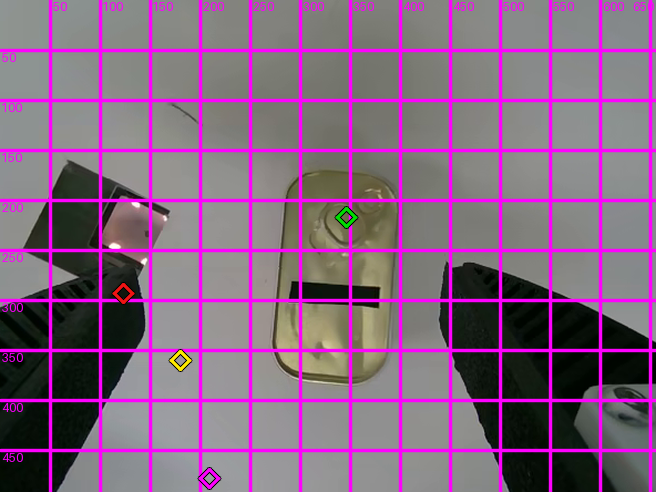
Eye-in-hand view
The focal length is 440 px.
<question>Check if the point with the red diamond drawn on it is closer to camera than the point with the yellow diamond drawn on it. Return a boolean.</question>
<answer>true</answer>
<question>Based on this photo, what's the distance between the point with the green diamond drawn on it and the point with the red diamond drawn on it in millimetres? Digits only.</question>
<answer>173</answer>
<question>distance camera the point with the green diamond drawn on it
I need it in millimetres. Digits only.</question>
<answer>263</answer>
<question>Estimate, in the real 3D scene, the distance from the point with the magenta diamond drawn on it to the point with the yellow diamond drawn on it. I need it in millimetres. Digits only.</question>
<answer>73</answer>
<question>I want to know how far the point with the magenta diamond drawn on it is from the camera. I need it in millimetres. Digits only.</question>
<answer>258</answer>
